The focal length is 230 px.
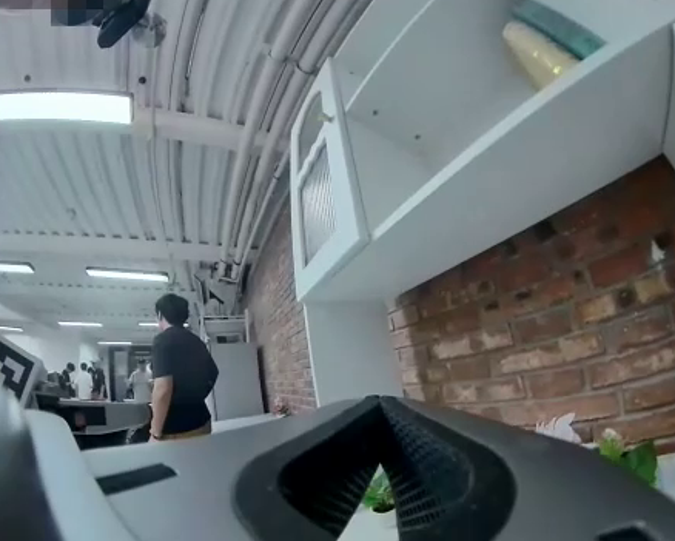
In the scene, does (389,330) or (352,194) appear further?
(389,330)

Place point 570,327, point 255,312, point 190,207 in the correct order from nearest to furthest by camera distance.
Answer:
point 570,327 < point 190,207 < point 255,312

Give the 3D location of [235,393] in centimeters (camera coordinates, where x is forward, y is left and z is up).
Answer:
(238.6, 119.4, -135.5)

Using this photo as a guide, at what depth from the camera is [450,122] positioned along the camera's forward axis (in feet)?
1.525

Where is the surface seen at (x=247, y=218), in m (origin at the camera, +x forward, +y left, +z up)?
(2.312, 0.908, 0.524)

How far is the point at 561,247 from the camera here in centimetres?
31.8

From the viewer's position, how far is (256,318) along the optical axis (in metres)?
2.996

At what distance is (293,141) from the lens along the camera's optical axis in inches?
30.13

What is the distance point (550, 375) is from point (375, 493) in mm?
425

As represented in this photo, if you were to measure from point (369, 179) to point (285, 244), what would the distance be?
161.1 centimetres

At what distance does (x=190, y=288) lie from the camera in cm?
399.3

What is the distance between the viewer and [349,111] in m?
0.454

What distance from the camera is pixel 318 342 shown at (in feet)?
1.765

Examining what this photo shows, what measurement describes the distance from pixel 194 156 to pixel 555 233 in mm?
2604

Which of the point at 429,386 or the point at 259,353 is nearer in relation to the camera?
the point at 429,386

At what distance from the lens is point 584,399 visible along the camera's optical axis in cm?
24.0

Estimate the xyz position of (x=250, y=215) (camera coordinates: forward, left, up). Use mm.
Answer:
(2254, 855, 541)

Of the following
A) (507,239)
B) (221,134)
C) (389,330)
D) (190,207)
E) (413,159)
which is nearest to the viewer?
(507,239)

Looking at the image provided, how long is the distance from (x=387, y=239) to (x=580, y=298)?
1.228 ft

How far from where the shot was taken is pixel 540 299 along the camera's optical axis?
34.9cm

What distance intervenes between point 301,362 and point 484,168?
5.050 feet

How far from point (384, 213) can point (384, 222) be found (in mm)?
68

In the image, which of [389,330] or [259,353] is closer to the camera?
[389,330]
